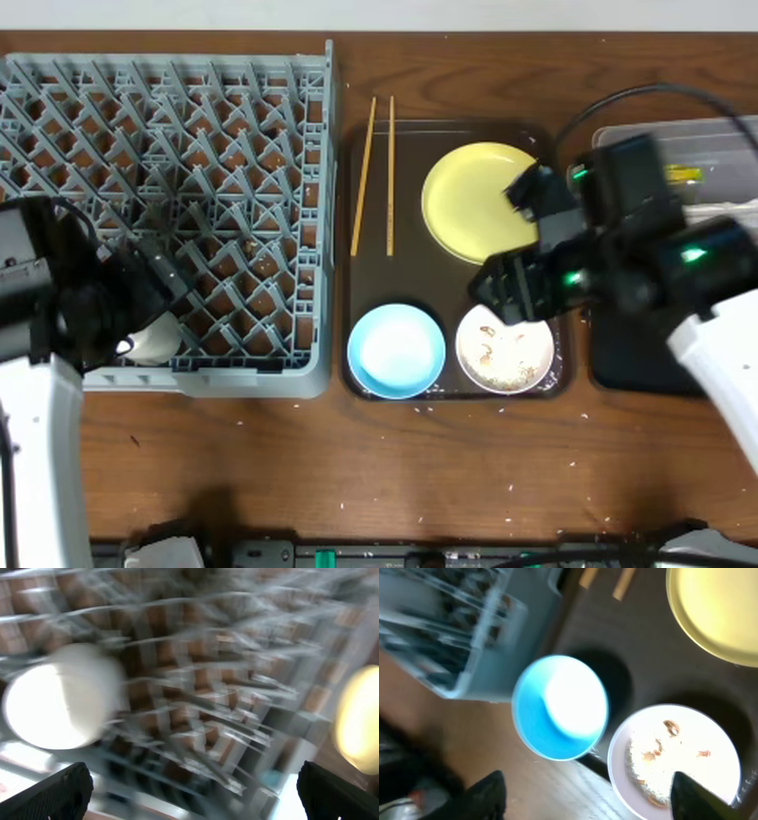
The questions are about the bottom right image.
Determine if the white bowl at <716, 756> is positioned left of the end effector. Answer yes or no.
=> no
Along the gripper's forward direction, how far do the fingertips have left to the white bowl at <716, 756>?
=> 13.8cm
